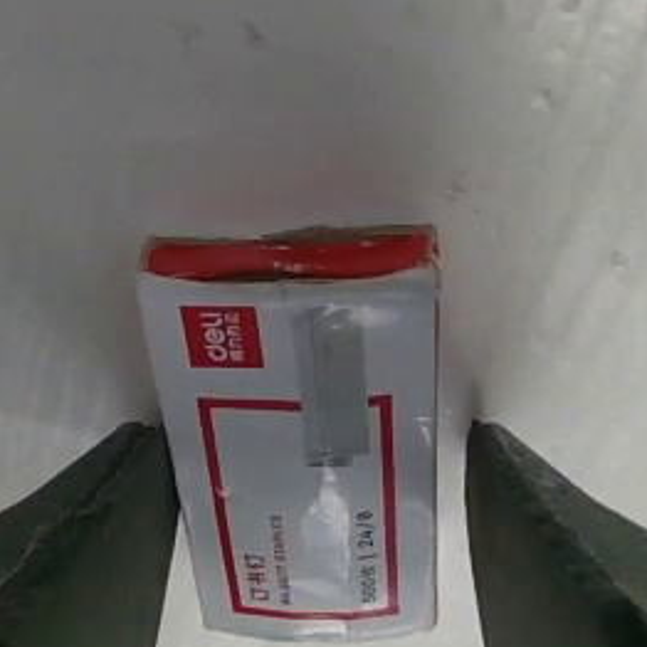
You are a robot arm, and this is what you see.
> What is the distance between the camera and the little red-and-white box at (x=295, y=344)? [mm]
126 mm or so.
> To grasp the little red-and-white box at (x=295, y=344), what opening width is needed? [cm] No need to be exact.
Around 4 cm across.
